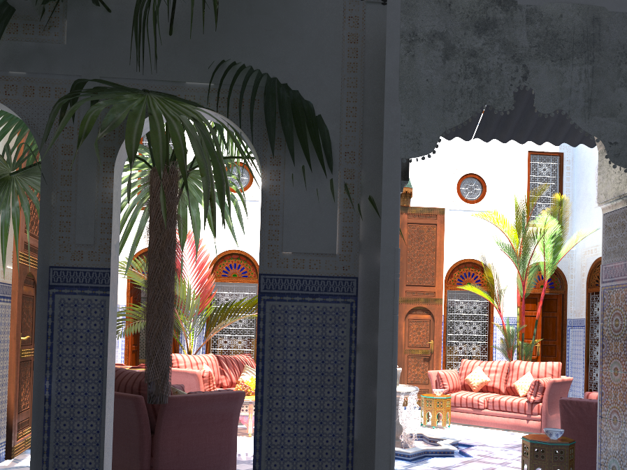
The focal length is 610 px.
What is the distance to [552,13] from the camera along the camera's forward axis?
2895 millimetres

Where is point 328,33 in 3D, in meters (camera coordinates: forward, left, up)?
(3.09, -0.07, 0.95)

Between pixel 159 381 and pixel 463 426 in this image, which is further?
pixel 463 426

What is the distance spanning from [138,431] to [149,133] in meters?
1.61

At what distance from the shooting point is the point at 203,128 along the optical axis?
103 inches

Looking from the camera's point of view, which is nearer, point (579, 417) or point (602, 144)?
point (602, 144)

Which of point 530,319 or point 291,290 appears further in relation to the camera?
point 530,319

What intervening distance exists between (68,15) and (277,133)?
43.2 inches

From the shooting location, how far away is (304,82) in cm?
304

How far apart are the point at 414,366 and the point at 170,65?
540cm

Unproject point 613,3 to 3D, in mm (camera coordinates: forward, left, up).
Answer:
(2931, -1346, 1026)

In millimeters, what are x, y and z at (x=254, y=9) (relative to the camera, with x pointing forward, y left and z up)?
(3078, 279, 1057)

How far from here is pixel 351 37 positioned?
3.10 metres

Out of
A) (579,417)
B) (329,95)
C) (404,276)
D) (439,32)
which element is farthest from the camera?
(404,276)

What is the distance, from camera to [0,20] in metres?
2.90

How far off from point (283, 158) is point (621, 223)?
1.62 meters

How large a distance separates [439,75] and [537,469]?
2.89 meters

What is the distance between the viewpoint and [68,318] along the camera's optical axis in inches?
109

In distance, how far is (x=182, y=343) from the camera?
7.29m

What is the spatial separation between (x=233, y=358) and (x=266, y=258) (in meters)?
3.77

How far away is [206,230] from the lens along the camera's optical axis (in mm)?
7536

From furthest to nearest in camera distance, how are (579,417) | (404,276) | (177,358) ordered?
(404,276)
(177,358)
(579,417)

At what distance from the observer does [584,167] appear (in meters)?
7.85
